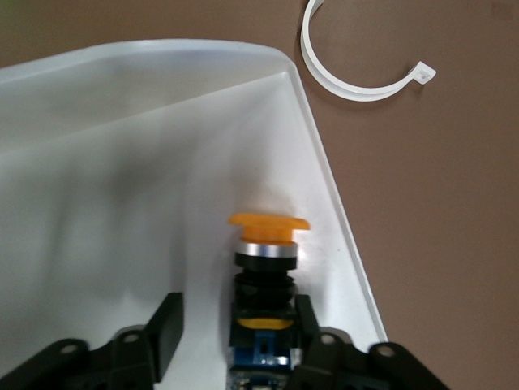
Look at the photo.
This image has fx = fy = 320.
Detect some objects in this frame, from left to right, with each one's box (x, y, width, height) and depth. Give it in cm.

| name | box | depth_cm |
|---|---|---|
| white plastic tray | [0, 40, 386, 350] | 16.3 |
| white curved plastic strip | [301, 0, 135, 102] | 38.1 |

